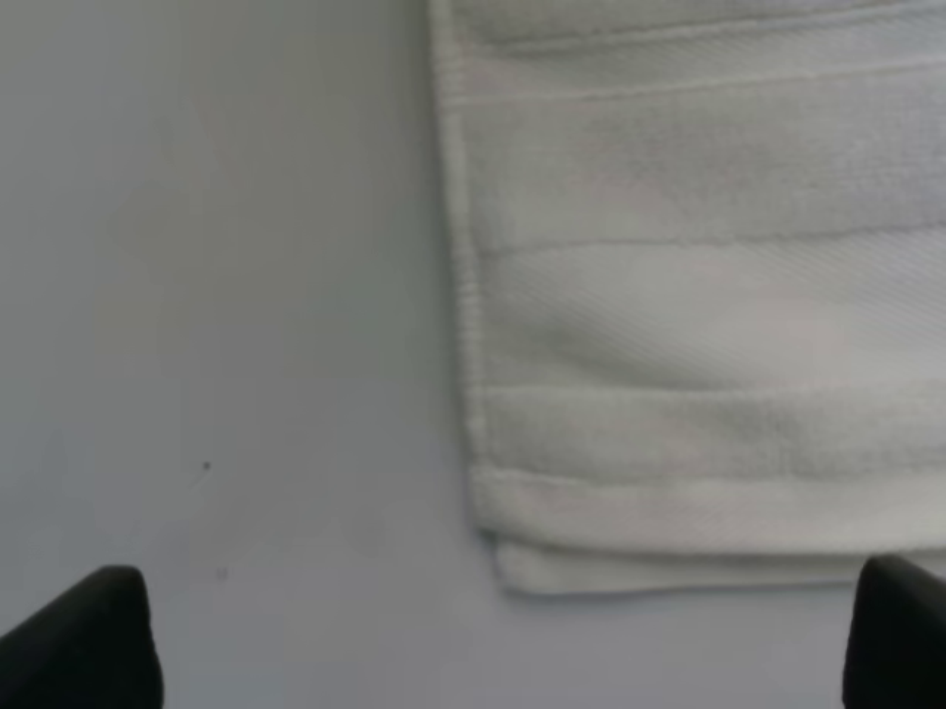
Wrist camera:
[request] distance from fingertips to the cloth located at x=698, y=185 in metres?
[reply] 0.094 metres
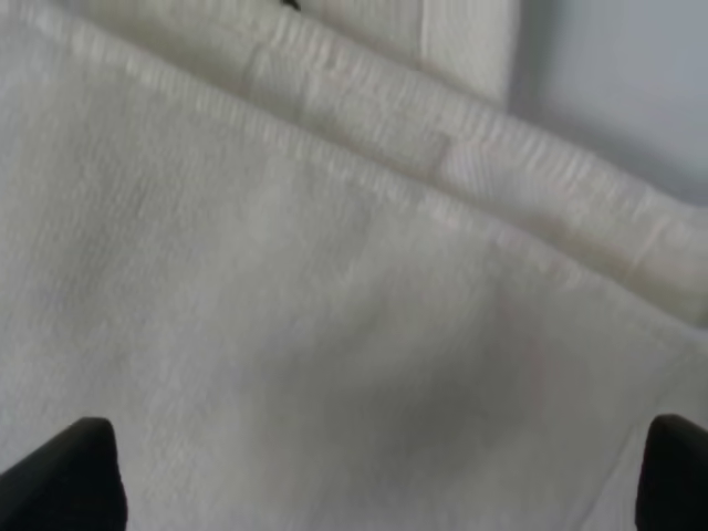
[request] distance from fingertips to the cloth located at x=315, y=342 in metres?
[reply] 0.036 metres
